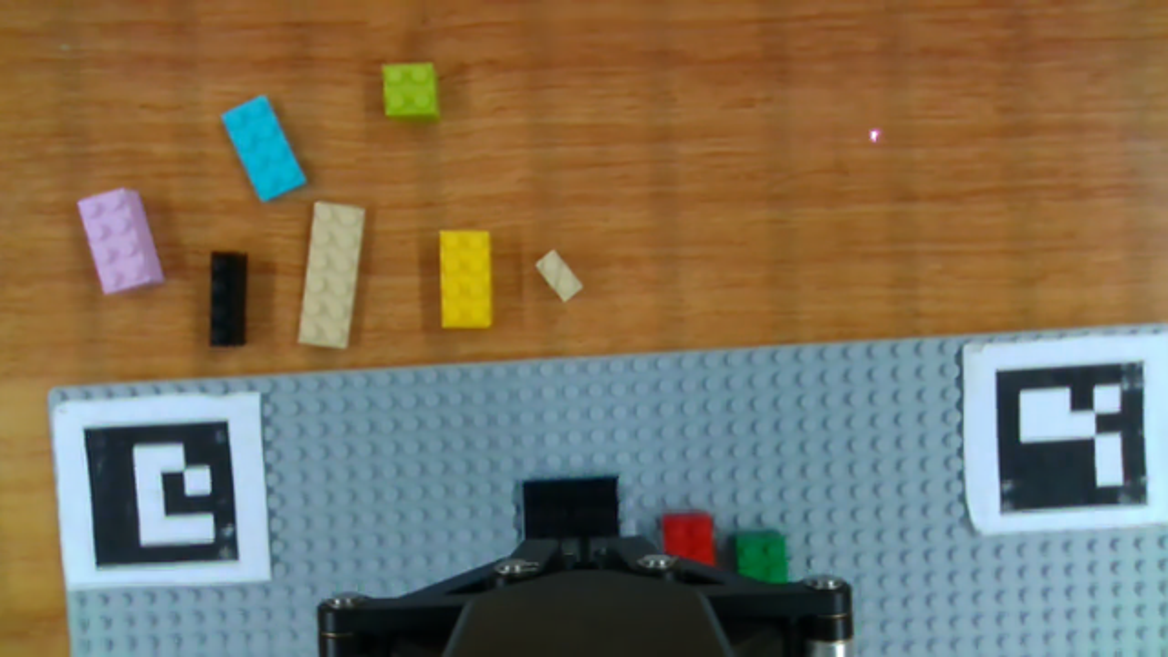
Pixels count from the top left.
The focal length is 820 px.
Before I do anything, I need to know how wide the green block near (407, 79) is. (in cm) 1.7 cm.
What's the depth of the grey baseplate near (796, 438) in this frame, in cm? 28.3 cm.
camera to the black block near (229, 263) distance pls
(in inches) 10.7 in.
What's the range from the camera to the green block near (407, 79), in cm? 26.7 cm.
